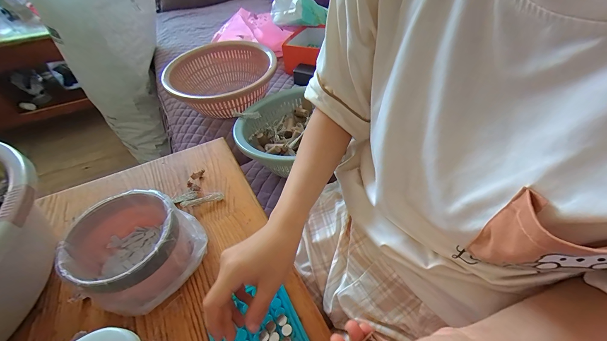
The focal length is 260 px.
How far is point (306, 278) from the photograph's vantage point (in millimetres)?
365

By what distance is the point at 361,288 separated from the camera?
0.331 meters

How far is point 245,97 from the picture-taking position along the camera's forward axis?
61.9cm

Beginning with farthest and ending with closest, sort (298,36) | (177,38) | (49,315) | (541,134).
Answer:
(177,38) → (298,36) → (49,315) → (541,134)

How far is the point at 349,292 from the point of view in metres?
0.328

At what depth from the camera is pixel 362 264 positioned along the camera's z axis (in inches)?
12.95

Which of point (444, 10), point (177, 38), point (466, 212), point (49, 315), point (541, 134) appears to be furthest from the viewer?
point (177, 38)

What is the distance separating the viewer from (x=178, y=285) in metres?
0.318

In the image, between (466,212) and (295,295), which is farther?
(295,295)

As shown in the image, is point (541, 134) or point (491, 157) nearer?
point (541, 134)

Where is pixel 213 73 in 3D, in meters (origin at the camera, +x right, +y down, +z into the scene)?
(-0.268, -0.289, 0.779)

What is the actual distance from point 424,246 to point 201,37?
4.138ft

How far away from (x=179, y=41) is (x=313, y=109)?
0.869m

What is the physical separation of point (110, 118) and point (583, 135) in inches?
52.07

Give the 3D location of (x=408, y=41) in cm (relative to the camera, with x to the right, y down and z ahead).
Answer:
(8.4, -10.2, 20.7)

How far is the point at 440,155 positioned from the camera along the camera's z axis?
21.3cm

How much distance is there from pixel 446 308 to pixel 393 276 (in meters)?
0.056

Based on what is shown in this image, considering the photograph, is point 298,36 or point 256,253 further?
point 298,36

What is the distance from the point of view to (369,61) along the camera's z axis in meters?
0.267

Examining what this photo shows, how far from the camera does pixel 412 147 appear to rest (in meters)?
0.238

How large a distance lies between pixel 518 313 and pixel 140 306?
37.3cm

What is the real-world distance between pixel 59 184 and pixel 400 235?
57.99 inches

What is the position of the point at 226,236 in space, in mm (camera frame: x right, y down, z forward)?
(-112, 95, 380)
